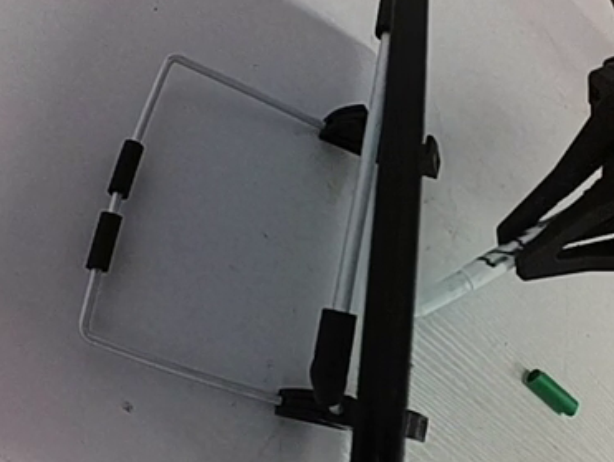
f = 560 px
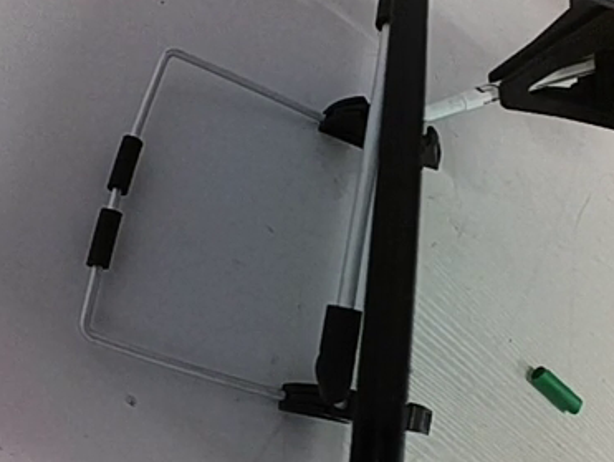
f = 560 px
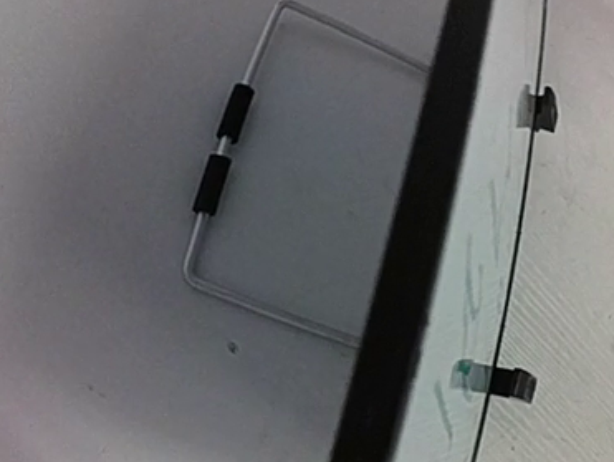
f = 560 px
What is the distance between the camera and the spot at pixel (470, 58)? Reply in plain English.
The camera is separated from the spot at pixel (470, 58) by 2.5 inches.
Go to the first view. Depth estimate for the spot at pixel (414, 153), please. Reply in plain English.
The range from the camera to the spot at pixel (414, 153) is 2.8 inches.
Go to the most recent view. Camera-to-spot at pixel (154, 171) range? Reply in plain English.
The spot at pixel (154, 171) appears at a camera distance of 9.6 inches.
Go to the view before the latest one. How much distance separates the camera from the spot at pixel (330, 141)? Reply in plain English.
The camera is separated from the spot at pixel (330, 141) by 12.6 inches.
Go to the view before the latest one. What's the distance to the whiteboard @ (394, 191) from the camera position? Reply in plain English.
The whiteboard @ (394, 191) appears at a camera distance of 2.7 inches.
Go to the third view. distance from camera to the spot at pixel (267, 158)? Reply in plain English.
From the lens, the spot at pixel (267, 158) is about 10.3 inches away.
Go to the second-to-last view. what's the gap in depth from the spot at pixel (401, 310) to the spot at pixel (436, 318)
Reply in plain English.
Along the optical axis, the spot at pixel (436, 318) is offset behind the spot at pixel (401, 310) by 9.7 inches.
